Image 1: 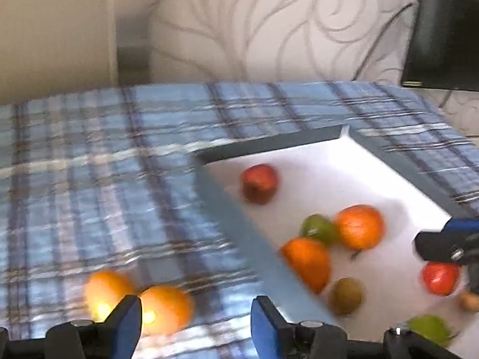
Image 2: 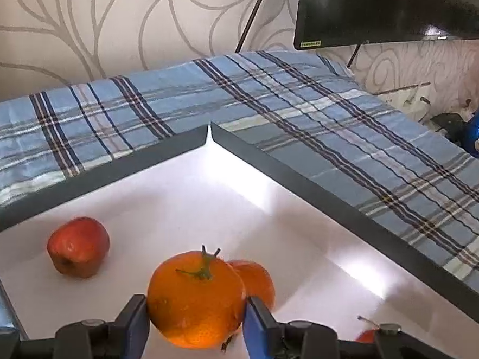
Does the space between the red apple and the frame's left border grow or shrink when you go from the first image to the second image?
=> shrink
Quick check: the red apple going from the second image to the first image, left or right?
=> right
